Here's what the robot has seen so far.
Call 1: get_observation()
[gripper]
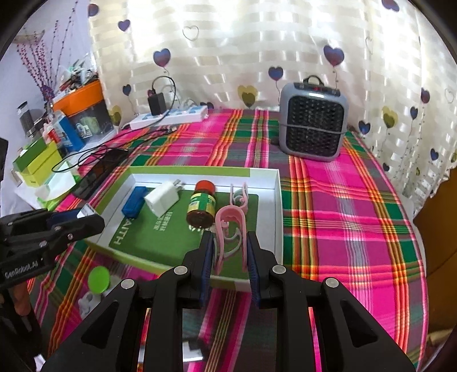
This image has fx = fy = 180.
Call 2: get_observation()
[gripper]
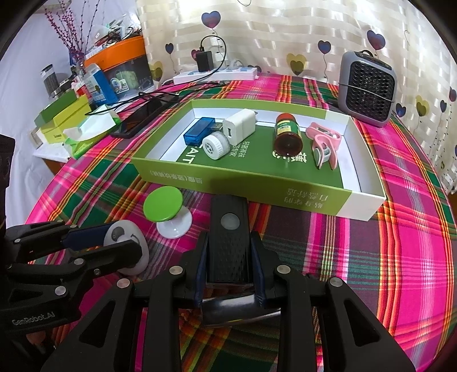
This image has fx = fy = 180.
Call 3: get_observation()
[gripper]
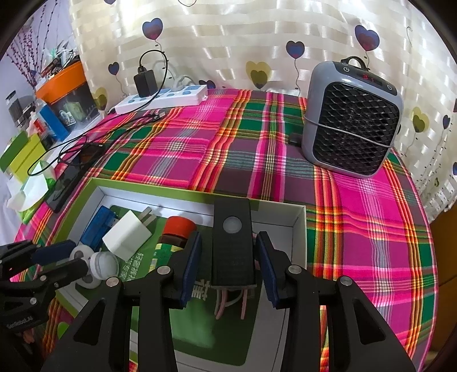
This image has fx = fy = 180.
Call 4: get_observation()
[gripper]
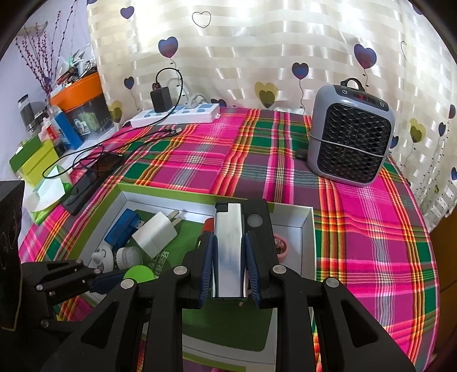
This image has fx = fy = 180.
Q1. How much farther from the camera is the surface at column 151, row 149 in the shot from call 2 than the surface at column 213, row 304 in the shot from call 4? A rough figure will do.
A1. 6 centimeters

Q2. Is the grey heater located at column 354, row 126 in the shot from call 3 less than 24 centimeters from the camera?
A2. Yes

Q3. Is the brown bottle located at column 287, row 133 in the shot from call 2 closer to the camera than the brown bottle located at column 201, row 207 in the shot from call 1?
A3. Yes

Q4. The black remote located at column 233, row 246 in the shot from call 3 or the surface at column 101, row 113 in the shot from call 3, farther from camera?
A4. The surface at column 101, row 113 in the shot from call 3

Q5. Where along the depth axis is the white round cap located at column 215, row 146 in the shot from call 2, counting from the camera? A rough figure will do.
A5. About 17 centimeters

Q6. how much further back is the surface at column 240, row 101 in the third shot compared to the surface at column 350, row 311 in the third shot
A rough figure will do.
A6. About 29 centimeters

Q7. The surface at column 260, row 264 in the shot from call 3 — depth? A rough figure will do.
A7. About 10 centimeters

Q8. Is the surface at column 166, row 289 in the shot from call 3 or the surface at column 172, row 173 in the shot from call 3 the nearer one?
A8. The surface at column 166, row 289 in the shot from call 3

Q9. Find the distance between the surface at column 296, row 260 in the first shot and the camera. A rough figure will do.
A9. About 17 centimeters

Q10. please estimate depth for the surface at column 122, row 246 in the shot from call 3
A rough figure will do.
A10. About 13 centimeters

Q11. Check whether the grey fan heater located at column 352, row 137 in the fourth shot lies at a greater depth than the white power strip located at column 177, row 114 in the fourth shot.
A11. No

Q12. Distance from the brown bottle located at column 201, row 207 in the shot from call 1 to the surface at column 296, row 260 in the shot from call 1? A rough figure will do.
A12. About 12 centimeters

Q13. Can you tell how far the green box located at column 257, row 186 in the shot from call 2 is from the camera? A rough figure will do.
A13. About 13 centimeters

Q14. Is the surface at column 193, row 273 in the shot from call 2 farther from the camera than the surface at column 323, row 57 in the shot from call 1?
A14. No

